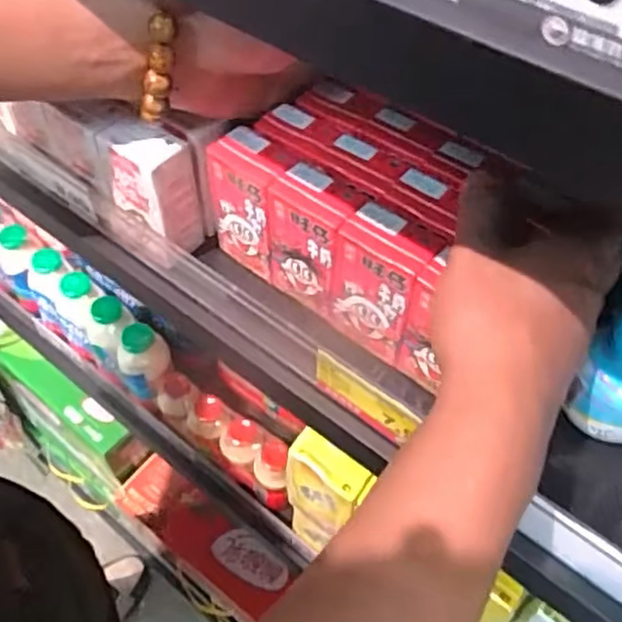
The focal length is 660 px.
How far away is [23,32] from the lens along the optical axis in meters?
0.315

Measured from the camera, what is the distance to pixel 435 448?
0.247 metres

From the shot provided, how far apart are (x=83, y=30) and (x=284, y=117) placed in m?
0.128

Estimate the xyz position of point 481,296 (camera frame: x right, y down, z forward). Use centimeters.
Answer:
(7.1, -0.6, 27.4)

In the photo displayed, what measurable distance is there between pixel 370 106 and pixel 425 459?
24.7 centimetres

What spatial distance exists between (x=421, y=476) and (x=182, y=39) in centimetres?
24.7

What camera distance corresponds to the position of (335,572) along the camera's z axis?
0.237 metres

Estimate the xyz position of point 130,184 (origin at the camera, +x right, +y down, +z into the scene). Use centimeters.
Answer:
(-11.0, -7.7, 40.4)

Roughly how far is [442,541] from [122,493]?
31.15 inches

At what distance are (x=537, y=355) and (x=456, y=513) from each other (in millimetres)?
68

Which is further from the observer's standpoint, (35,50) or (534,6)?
(35,50)

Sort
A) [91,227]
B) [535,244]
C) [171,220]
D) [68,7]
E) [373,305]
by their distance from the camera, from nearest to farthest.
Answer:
1. [535,244]
2. [68,7]
3. [373,305]
4. [171,220]
5. [91,227]

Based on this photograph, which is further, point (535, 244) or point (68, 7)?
point (68, 7)

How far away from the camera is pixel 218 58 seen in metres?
0.350

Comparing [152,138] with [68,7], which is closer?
[68,7]

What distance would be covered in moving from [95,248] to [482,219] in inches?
10.83

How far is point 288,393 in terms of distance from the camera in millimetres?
408

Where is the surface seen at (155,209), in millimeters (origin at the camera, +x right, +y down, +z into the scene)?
(-95, -62, 401)

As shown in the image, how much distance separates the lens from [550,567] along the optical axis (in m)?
0.330

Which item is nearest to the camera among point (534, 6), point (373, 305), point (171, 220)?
point (534, 6)

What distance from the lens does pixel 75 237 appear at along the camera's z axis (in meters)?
0.467

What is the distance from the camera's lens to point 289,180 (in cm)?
37.3

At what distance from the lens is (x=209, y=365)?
0.775 meters
